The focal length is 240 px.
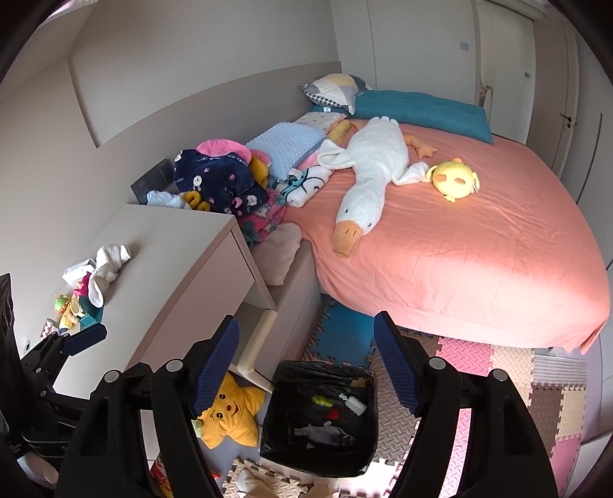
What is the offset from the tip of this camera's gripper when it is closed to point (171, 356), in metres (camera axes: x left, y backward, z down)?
(0.218, -0.179, 0.121)

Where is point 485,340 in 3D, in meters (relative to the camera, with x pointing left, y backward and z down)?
(-0.771, -0.748, 0.358)

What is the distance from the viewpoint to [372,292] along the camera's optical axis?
0.824m

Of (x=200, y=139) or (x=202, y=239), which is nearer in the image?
(x=202, y=239)

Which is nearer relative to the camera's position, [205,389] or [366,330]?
[205,389]

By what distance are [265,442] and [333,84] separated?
2041mm

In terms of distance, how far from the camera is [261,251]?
71.3 centimetres

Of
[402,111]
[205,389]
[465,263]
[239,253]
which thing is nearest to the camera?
[205,389]

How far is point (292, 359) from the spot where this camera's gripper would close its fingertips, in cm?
79.6

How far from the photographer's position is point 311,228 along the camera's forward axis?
78.0 centimetres

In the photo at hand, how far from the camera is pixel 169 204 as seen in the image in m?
0.552

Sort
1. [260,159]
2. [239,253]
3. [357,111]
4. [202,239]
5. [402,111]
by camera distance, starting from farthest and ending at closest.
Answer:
[357,111]
[402,111]
[260,159]
[239,253]
[202,239]

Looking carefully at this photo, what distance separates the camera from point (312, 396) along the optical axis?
777 millimetres

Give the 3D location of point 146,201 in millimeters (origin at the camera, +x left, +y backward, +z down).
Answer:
(539, -645, -190)

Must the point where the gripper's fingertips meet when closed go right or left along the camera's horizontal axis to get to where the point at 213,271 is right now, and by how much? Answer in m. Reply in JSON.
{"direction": "left", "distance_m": 0.161}

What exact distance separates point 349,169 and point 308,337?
755 millimetres

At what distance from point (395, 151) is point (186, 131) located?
83.1 cm

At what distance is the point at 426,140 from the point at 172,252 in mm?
1426

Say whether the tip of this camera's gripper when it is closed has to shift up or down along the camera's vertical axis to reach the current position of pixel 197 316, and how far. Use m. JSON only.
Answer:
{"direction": "down", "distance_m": 0.064}

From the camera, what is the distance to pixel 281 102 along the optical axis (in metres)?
1.227

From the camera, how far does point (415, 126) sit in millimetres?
1339

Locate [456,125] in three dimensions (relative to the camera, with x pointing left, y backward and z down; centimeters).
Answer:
(-105.6, -120.6, -92.7)

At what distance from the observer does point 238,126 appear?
96.3 cm

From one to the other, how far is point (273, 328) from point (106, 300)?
0.440 meters

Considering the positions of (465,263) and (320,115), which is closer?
(465,263)

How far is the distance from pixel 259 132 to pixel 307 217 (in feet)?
2.210

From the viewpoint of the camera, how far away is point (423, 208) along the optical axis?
763 millimetres
